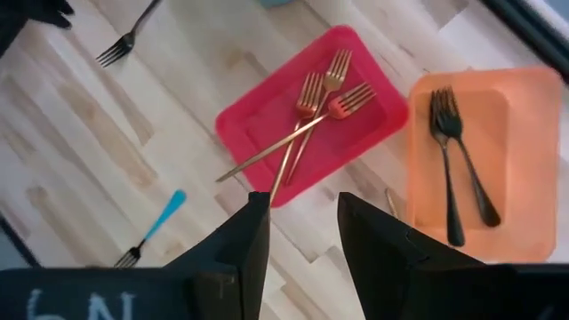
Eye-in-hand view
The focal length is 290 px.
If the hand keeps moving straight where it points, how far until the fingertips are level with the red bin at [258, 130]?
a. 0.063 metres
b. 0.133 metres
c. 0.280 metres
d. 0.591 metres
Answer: c
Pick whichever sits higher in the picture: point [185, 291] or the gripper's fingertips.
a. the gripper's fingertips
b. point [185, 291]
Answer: a
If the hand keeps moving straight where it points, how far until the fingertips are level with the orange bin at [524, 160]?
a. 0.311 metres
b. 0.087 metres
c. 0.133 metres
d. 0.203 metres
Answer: d
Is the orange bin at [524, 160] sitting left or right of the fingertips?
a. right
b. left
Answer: a
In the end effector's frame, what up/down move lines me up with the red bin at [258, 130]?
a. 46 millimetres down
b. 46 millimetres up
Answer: a
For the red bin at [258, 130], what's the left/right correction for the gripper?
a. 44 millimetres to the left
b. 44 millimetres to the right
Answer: a
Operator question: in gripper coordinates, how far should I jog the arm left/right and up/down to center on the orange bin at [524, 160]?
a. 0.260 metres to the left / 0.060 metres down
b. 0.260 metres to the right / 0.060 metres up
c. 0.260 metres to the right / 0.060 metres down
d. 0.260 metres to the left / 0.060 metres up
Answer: c
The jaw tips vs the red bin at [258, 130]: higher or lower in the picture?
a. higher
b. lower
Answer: b
